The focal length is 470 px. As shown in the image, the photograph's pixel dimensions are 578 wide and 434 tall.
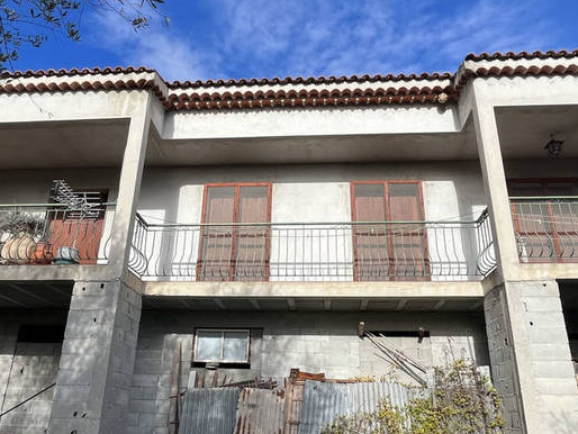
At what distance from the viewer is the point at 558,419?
236 inches

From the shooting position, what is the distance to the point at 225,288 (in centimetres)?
768

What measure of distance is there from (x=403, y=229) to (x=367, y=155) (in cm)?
163

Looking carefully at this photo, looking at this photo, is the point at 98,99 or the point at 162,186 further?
the point at 162,186

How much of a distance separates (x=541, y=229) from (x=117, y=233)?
7.49 m

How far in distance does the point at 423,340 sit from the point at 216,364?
144 inches

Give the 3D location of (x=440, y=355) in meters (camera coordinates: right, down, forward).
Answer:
(2.56, 2.37, 8.04)

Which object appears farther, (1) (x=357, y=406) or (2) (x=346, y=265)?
(2) (x=346, y=265)

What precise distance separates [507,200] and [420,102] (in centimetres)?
253

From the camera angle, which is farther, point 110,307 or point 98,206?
point 98,206

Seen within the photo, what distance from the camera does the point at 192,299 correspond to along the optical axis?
788cm

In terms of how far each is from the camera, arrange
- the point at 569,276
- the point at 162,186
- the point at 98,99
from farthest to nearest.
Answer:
the point at 162,186
the point at 98,99
the point at 569,276

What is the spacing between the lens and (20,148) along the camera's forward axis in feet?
30.2

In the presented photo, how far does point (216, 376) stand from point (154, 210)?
11.7 ft

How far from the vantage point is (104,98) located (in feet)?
27.1

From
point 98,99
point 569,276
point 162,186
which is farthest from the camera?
point 162,186

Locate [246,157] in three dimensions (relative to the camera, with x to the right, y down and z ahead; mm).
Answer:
(-868, -1174, 9453)

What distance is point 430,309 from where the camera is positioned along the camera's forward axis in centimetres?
825

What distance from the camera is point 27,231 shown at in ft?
27.7

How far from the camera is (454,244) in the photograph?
29.2ft

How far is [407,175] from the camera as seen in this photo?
31.3 feet

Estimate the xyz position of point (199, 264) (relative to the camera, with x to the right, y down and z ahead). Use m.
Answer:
(-1.73, 0.92, 8.93)

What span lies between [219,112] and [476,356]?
631 centimetres
